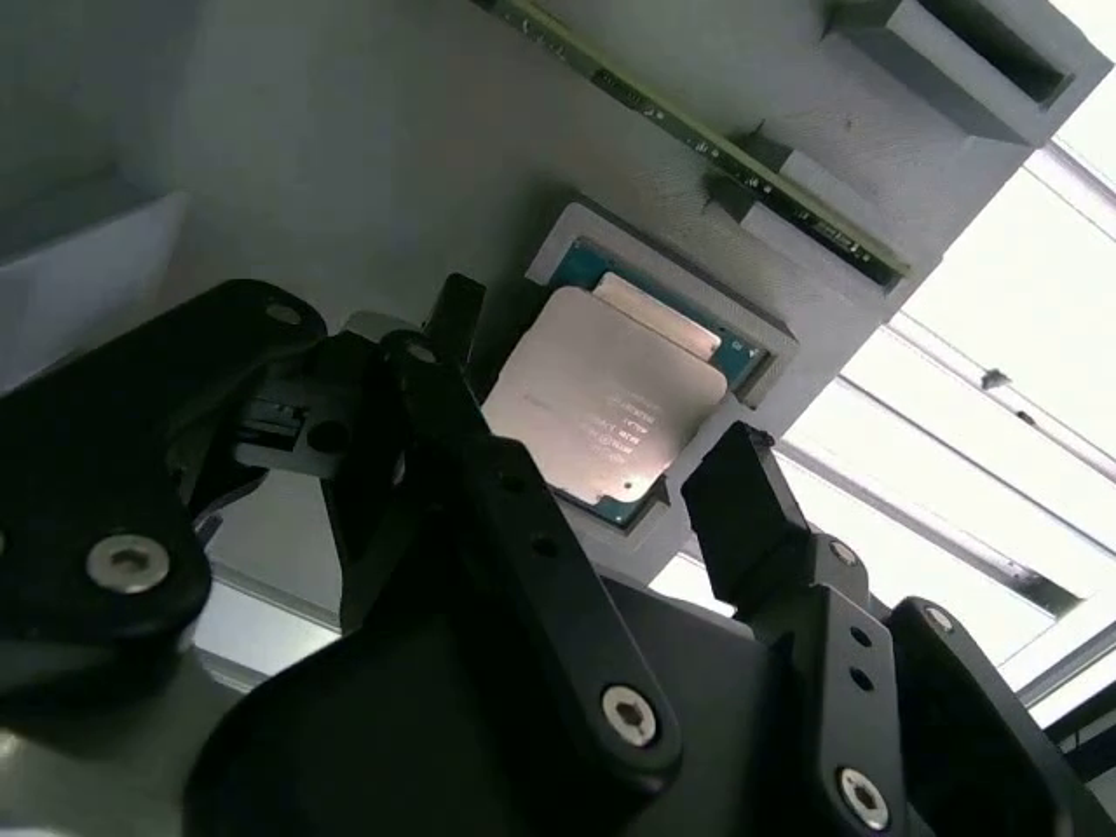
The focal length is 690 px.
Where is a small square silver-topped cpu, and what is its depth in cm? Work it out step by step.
Position in the image: (605, 400)
Endpoints: (516, 346), (676, 456)
Size in the image = √((676 − 516)² + (456 − 346)²) = 194 px
Physical size ≈ 4.3 cm
Distance = focal length × physical size / size in the image = 690 × 4.3 / 194 = 15.3 cm
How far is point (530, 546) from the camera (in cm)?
7.7
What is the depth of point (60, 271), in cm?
11.5
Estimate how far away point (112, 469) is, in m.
0.066
